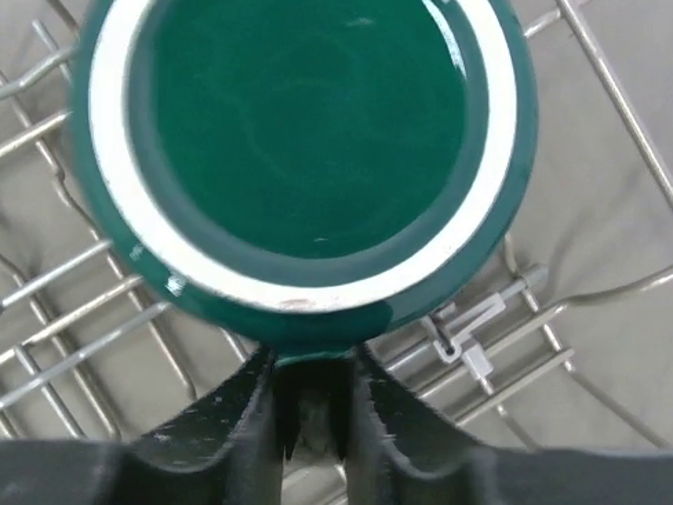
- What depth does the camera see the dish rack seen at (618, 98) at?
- Approximately 8.0 inches
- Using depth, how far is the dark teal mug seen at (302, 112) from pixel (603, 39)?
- Approximately 6.2 inches
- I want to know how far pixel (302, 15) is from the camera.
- Approximately 3.8 inches
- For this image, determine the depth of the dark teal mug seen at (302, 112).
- Approximately 3.8 inches
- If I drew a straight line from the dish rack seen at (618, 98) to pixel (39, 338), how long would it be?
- Approximately 8.7 inches
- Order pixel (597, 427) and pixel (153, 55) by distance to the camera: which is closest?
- Pixel (153, 55)
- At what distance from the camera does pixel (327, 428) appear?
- Approximately 4.4 inches
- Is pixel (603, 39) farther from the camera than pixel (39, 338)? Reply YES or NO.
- YES
